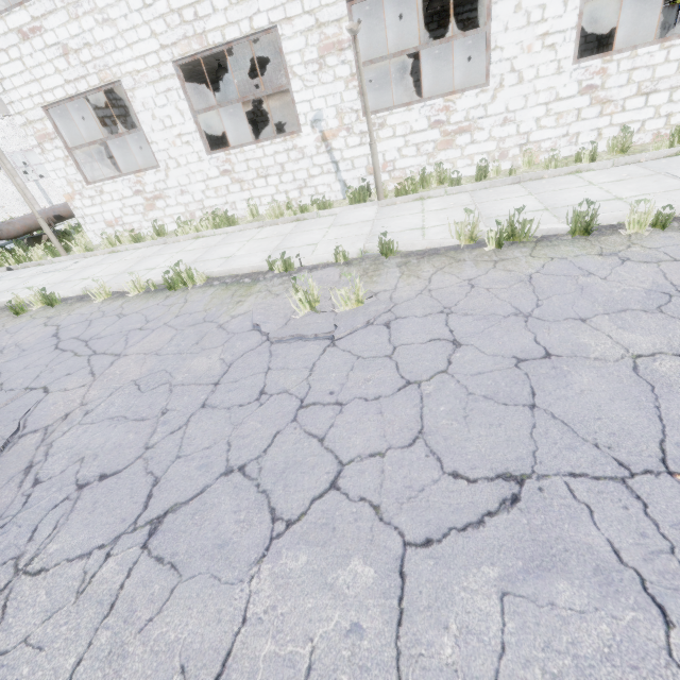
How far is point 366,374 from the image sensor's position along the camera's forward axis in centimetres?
315

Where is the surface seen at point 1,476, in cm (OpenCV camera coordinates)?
(-304, 123, 306)

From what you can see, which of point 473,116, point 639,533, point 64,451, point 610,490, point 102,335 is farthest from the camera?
point 473,116

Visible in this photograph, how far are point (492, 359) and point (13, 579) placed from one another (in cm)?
379

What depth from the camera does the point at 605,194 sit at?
5.59 metres

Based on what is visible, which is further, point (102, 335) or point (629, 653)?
point (102, 335)

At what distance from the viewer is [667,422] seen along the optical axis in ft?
7.05

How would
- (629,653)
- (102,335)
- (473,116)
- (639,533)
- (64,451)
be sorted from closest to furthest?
(629,653) → (639,533) → (64,451) → (102,335) → (473,116)

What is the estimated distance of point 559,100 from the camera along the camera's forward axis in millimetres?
7527

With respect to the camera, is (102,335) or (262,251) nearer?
(102,335)

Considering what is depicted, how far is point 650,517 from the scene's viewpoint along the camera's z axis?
175 cm

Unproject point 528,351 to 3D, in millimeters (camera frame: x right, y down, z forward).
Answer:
(1634, 97, 2945)

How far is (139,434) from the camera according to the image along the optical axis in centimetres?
313

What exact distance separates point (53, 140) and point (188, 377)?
37.4 feet

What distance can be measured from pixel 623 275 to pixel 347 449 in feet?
11.3

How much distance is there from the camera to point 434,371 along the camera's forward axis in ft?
9.80

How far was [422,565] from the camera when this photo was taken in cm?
179

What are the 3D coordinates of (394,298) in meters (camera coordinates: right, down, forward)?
(0.68, -0.52, 4.23)

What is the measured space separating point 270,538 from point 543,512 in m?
1.58

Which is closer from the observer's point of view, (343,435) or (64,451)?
(343,435)

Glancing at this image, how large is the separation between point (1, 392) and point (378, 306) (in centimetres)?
487

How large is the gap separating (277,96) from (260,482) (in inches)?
751

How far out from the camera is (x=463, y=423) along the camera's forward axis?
247 centimetres
